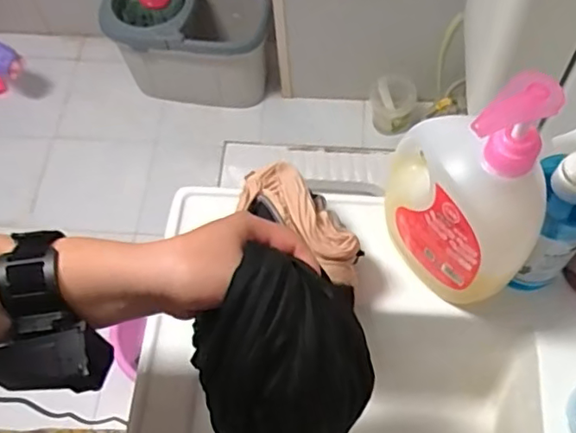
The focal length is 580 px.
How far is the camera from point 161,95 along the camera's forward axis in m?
1.747

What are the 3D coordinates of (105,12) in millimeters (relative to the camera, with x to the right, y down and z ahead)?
(-462, -508, 1608)

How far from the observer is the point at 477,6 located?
39.21 inches

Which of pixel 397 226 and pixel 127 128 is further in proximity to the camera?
pixel 127 128

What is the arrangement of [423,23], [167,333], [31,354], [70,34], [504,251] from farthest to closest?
1. [70,34]
2. [423,23]
3. [167,333]
4. [504,251]
5. [31,354]

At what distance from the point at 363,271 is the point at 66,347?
295 millimetres

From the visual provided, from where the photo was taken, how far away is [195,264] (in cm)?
35.9

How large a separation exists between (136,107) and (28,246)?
4.679ft

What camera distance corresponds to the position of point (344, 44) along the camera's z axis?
1.624 metres

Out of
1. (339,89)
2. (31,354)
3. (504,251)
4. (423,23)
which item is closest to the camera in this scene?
(31,354)

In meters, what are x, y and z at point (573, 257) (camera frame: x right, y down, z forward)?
(0.261, 0.038, 0.511)

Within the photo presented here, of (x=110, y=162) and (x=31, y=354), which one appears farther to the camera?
(x=110, y=162)

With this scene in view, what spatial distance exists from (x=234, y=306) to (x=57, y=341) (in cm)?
10.9

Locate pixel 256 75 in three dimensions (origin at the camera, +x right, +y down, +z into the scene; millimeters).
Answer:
(-80, -374, 1663)

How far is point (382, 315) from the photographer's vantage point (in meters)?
0.545

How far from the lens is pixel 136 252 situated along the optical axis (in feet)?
1.206

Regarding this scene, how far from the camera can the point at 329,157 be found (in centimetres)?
168.2

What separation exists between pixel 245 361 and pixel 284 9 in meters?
1.388

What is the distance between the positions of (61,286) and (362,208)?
1.064 feet

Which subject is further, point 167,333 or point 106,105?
point 106,105

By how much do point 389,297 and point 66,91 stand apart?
149.1 cm

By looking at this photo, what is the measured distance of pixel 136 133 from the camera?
1713 mm

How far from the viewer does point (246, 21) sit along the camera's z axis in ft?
5.676
